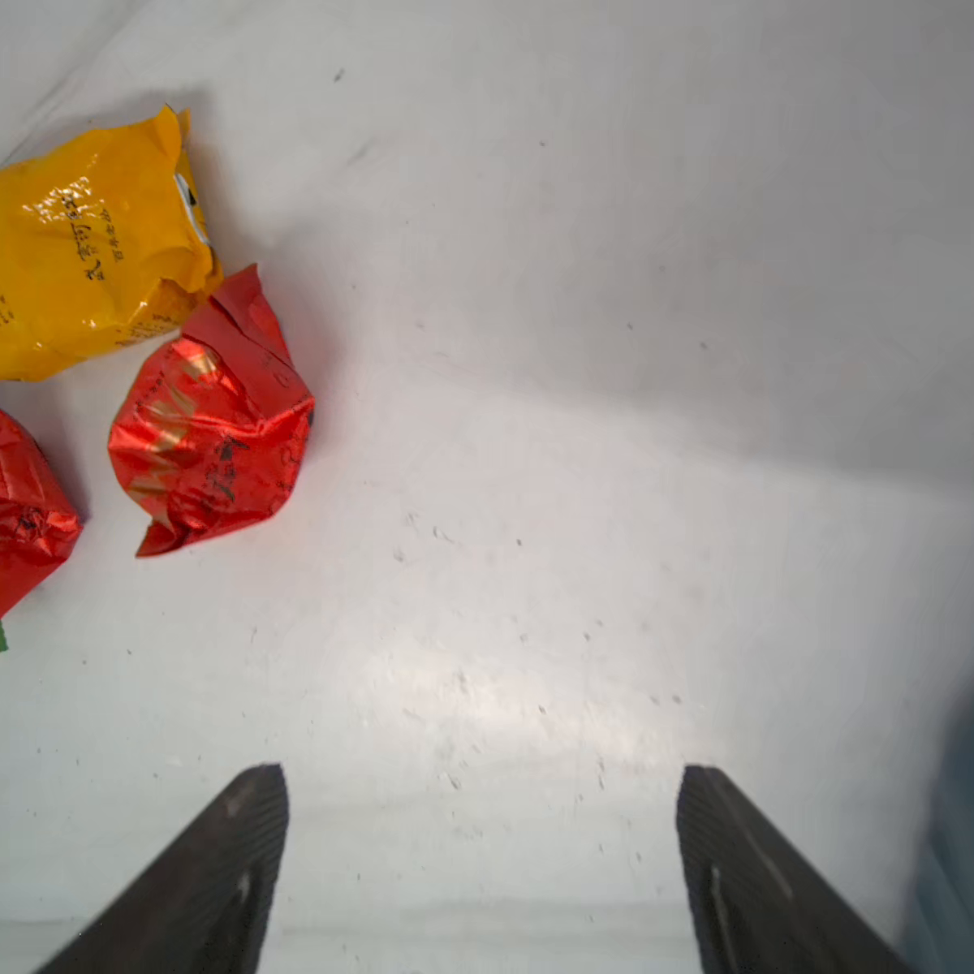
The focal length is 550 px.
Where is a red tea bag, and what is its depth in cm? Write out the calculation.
Location: (208, 434)
Edges: (109, 441), (300, 379)
Apparent span = sqrt((300 - 109)^2 + (441 - 379)^2) = 201 px
Physical span: about 5.7 cm
Distance from the camera = focal length * physical span / apparent span = 550 * 5.7 / 201 = 15.6 cm
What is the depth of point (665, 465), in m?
0.156
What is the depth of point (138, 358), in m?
0.201
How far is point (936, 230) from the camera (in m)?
0.131
